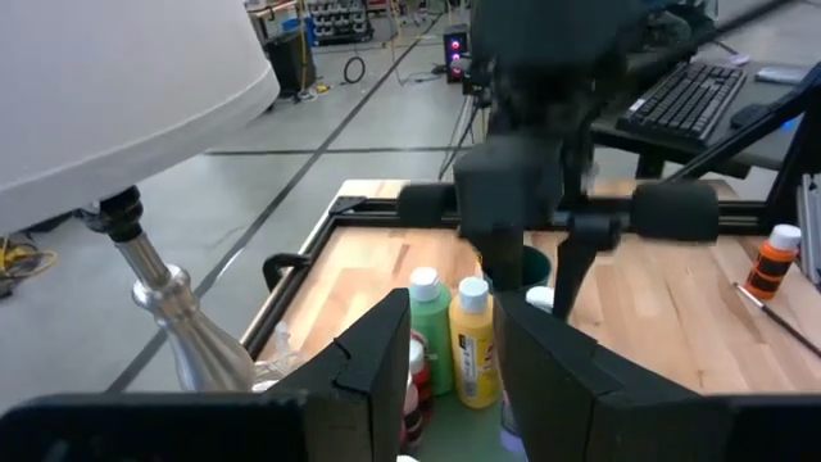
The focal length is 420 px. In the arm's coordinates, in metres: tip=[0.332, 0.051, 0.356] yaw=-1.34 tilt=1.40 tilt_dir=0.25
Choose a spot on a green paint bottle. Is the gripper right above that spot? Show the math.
Green paint bottle: at (429, 290)
Where the gripper would land: below the image
Offset right in the image ≈ -0.014 m
Offset up in the image ≈ 0.236 m
Image right, in the arm's axes = (cos(yaw), sin(yaw)) = (cos(-1.34), sin(-1.34)) = (0.229, -0.973)
Image up, in the arm's axes = (-sin(yaw), cos(yaw)) = (0.973, 0.229)
Move = offset right · image right + offset up · image up = -0.014 · (0.229, -0.973) + 0.236 · (0.973, 0.229) = (0.226, 0.068) m
Target = tip + move = (0.332, 0.051) + (0.226, 0.068) = (0.558, 0.119) m
Distance to move = √(0.226² + 0.068²) = 0.236 m
Lined up (within 0.02 m)? 0.236 ≥ 0.02, so no
